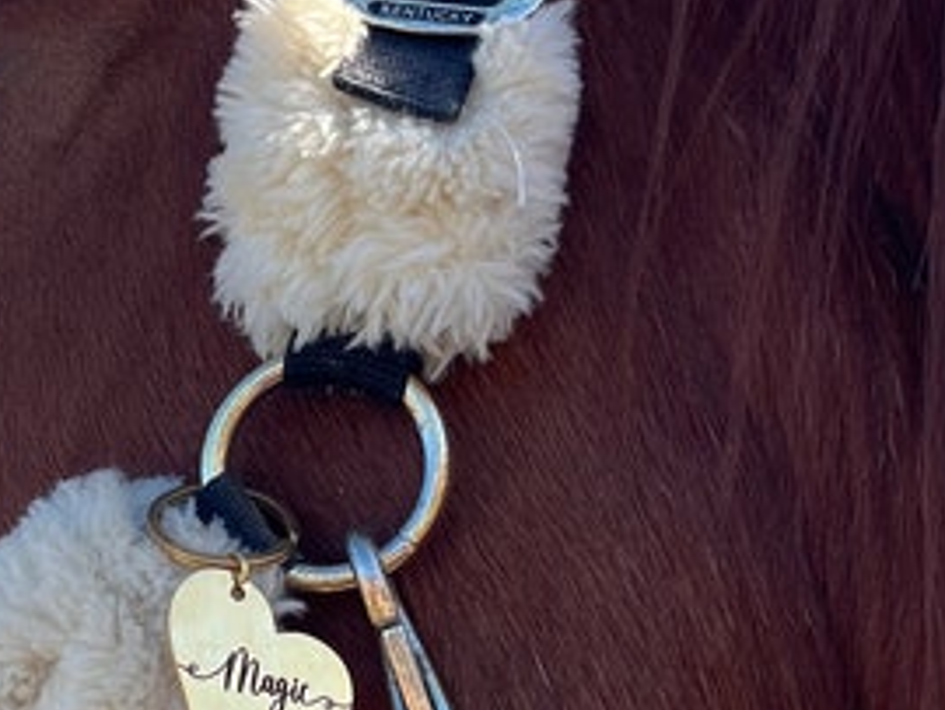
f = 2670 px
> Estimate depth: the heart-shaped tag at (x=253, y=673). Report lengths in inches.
23.0 in.
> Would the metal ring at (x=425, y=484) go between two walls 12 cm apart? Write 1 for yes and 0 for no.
1
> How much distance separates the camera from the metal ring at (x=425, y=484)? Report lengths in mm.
584 mm.
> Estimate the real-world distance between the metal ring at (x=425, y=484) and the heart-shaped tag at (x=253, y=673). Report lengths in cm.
5.6 cm.
